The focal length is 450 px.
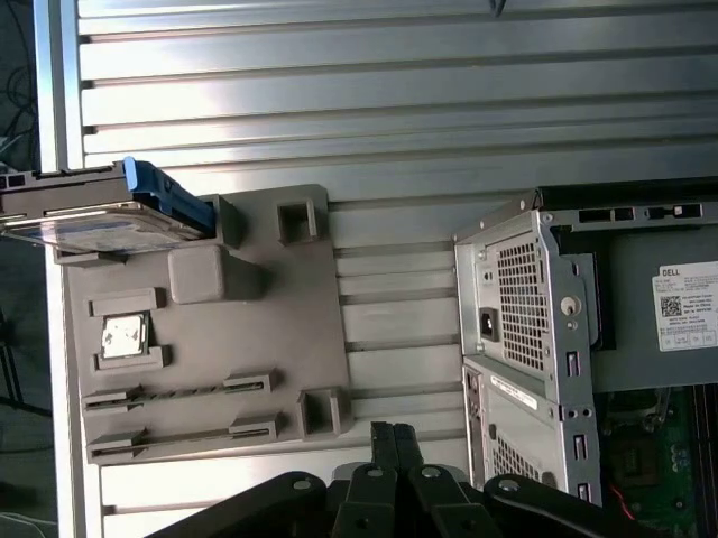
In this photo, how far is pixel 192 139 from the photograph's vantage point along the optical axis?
1.232 ft

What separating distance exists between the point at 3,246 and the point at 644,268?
1456 millimetres

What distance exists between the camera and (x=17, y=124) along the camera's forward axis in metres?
1.187

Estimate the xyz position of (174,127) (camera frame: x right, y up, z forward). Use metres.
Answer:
(-0.157, 0.126, 0.376)

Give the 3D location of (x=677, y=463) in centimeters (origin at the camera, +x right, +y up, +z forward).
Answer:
(25.9, -15.4, 35.8)

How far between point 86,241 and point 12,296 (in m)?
1.162

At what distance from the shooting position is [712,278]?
0.724 feet

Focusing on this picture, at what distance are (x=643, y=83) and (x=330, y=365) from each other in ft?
1.208

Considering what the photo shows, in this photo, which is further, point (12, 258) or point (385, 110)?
point (12, 258)

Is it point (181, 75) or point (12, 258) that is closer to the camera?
point (181, 75)

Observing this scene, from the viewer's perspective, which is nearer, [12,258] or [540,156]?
[540,156]

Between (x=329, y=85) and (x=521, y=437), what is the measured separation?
12.17 inches

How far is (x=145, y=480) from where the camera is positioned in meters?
0.364

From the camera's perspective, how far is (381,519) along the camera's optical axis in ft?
0.281

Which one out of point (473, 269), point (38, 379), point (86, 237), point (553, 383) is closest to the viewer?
point (553, 383)

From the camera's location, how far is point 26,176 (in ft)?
0.717

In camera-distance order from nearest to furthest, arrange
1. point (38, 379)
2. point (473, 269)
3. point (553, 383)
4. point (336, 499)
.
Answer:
1. point (336, 499)
2. point (553, 383)
3. point (473, 269)
4. point (38, 379)

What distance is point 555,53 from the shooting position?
38.6 cm

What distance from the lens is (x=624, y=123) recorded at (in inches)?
15.17

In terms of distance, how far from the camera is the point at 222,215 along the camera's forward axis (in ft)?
1.091

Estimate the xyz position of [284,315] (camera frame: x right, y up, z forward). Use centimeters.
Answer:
(-6.1, -3.3, 36.6)

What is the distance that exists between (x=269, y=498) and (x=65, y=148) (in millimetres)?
395

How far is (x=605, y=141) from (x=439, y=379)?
0.253 meters
